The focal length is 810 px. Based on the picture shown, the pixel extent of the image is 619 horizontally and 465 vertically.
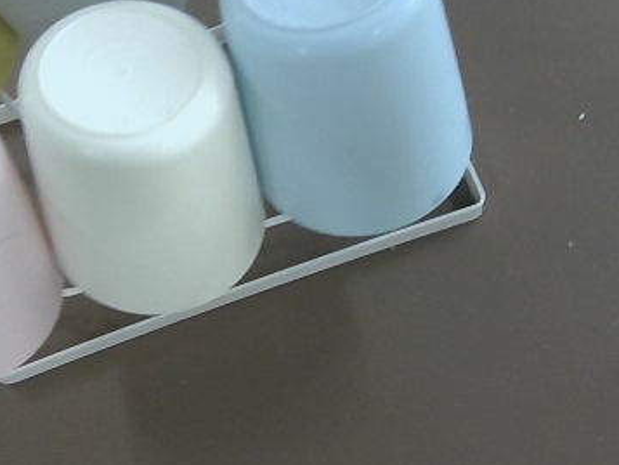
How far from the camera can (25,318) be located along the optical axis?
0.670ft

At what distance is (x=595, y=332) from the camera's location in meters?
0.356

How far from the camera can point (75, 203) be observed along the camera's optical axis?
7.11 inches

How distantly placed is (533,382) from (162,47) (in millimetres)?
243

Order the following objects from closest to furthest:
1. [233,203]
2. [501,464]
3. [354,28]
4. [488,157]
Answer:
1. [354,28]
2. [233,203]
3. [501,464]
4. [488,157]

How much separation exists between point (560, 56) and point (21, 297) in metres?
0.279

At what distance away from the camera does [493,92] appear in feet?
1.248

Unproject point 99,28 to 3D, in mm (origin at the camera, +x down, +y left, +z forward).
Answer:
(-46, 47, 179)

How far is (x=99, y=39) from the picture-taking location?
0.177 metres

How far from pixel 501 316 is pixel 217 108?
22.1 cm

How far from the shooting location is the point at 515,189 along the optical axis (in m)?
0.371

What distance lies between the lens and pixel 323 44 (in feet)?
0.558

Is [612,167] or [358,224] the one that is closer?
[358,224]

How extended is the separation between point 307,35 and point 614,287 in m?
0.239

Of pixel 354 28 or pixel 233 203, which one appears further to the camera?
pixel 233 203

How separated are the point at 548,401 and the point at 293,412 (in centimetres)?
10.9

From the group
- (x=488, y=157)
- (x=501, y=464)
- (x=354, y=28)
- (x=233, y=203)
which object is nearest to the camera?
(x=354, y=28)

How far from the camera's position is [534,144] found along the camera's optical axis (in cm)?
37.4

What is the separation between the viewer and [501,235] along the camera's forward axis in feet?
1.206

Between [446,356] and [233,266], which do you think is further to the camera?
[446,356]

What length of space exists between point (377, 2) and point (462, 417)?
0.753ft

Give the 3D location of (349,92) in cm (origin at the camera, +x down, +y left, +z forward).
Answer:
(-3.1, -0.9, 17.8)

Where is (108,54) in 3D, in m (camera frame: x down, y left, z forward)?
(-0.039, 0.045, 0.175)
